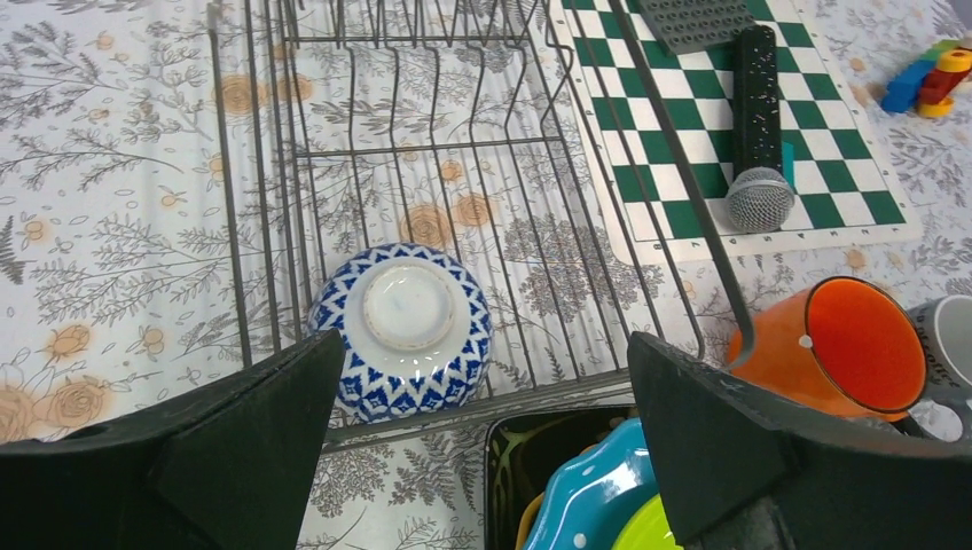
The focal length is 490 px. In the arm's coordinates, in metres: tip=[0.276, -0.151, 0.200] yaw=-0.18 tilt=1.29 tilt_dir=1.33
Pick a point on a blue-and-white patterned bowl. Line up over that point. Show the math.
Blue-and-white patterned bowl: at (402, 300)
Spot straight below the gripper: (432, 412)
Gap right in the picture ≈ -0.021 m
Gap up in the picture ≈ 0.052 m
Picture right, in the arm's axes = (cos(yaw), sin(yaw)) = (cos(-0.18), sin(-0.18)) = (0.984, -0.179)
Picture up, in the arm's axes = (-sin(yaw), cos(yaw)) = (0.179, 0.984)
Move = gap right × picture right + gap up × picture up = -0.021 × (0.984, -0.179) + 0.052 × (0.179, 0.984) = (-0.011, 0.055) m
Goal = tip + move = (0.276, -0.151) + (-0.011, 0.055) = (0.265, -0.096) m
Length of the move = √((-0.011)² + 0.055²) = 0.056 m
Lined up before moving (within 0.02 m)? 0.056 ≥ 0.02, so no
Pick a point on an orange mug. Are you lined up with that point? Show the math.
Orange mug: at (838, 355)
Spot straight below the gripper: (432, 412)
Gap right in the picture ≈ 0.303 m
Gap up in the picture ≈ 0.051 m
Picture right, in the arm's axes = (cos(yaw), sin(yaw)) = (cos(-0.18), sin(-0.18)) = (0.984, -0.179)
Picture up, in the arm's axes = (-sin(yaw), cos(yaw)) = (0.179, 0.984)
Move = gap right × picture right + gap up × picture up = 0.303 × (0.984, -0.179) + 0.051 × (0.179, 0.984) = (0.307, -0.004) m
Goal = tip + move = (0.276, -0.151) + (0.307, -0.004) = (0.583, -0.155) m
Length of the move = √(0.307² + (-0.004)²) = 0.307 m
Lined up (within 0.02 m)? 0.307 ≥ 0.02, so no
